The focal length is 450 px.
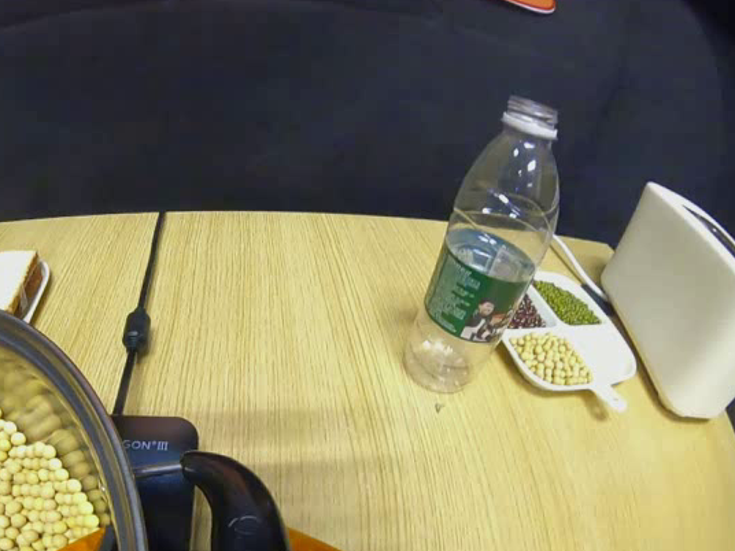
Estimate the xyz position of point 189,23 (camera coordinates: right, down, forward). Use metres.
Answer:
(-0.142, -0.306, 0.365)

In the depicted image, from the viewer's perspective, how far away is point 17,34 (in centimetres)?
29.1

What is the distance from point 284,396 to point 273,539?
17.4 centimetres

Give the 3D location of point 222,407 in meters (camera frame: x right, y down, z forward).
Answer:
(-0.083, 0.089, 0.239)

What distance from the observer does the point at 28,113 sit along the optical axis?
1.160ft

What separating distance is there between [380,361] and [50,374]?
0.233 meters

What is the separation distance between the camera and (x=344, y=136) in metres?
0.501

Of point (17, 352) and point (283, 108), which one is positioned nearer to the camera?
point (17, 352)

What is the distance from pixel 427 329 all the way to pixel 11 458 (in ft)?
0.834

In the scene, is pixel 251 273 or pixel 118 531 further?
pixel 251 273

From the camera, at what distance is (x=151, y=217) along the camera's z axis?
0.416m

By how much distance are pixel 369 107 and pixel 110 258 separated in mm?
345

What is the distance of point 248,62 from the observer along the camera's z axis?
1.358ft

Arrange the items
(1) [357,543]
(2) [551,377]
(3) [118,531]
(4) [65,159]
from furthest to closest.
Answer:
(4) [65,159] > (2) [551,377] > (1) [357,543] > (3) [118,531]

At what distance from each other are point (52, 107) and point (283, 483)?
18.75 inches

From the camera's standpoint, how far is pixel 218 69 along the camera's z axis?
0.408 m

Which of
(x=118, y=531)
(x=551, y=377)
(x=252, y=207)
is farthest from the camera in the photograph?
(x=252, y=207)

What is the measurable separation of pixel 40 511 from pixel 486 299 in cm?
25.4

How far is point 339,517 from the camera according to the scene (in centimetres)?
20.1

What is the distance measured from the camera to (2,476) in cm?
10.9

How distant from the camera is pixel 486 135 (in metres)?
0.546

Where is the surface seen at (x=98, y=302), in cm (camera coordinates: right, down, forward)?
(-20.1, 1.9, 28.5)

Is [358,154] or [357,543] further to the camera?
[358,154]
